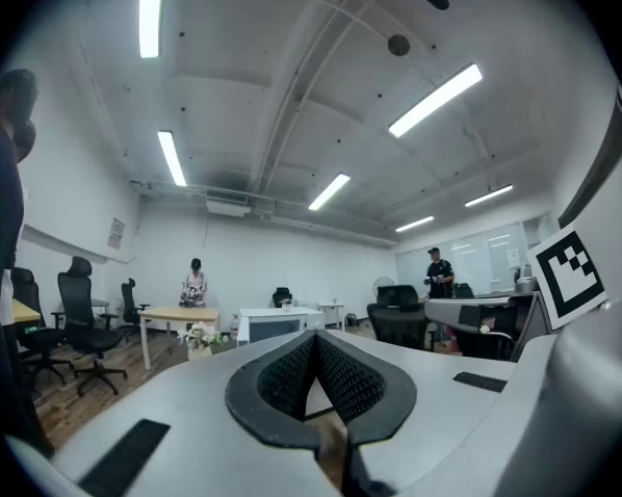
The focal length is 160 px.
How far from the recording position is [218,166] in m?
2.813

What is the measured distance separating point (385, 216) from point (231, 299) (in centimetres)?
547.1

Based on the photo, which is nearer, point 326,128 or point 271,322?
point 271,322

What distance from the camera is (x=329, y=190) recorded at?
2790mm

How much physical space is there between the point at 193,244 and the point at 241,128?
9.040 ft

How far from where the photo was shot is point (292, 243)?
4.289 meters

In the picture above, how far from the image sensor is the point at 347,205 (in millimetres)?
4810

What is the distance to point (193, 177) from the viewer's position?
2951mm

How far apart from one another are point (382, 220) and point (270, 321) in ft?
18.960

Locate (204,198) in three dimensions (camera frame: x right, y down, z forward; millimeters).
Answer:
(-2720, -1314, 3489)

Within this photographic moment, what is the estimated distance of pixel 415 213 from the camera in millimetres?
5083

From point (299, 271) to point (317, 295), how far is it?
85.1 cm

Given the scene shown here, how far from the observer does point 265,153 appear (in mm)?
2503

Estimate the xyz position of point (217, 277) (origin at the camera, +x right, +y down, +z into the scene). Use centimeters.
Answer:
(-217.7, 65.9, 332.1)

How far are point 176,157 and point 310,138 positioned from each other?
2.181m

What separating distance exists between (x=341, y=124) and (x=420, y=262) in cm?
486.1

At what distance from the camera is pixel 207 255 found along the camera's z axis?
3.328 metres

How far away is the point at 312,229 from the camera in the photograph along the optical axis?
4.335 meters

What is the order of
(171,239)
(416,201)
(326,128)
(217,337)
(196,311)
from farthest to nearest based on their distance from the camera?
(416,201), (171,239), (326,128), (196,311), (217,337)

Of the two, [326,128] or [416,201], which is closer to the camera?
[326,128]

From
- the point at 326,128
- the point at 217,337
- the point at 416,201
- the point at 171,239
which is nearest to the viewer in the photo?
the point at 217,337

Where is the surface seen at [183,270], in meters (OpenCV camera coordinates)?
(-2.931, 0.494, 3.009)
